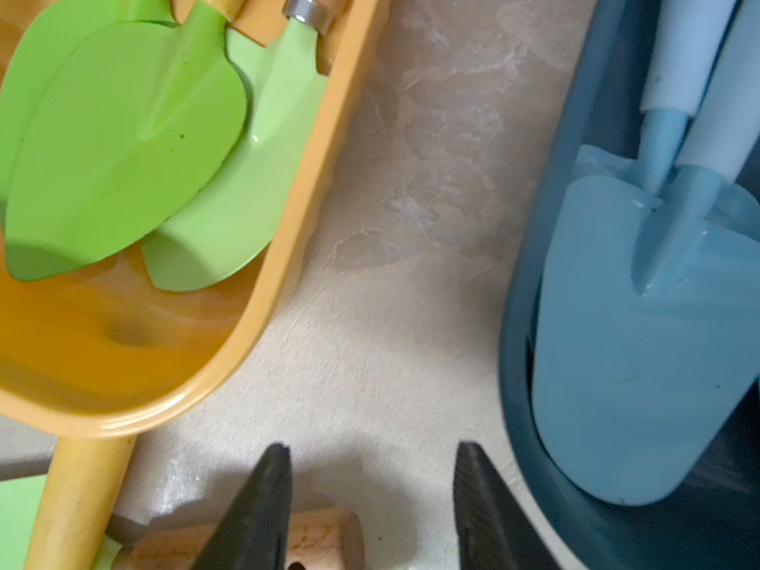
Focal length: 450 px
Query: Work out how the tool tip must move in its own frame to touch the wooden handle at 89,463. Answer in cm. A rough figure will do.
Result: left: 10, down: 5 and forward: 4
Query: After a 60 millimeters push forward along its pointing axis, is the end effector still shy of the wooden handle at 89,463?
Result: No
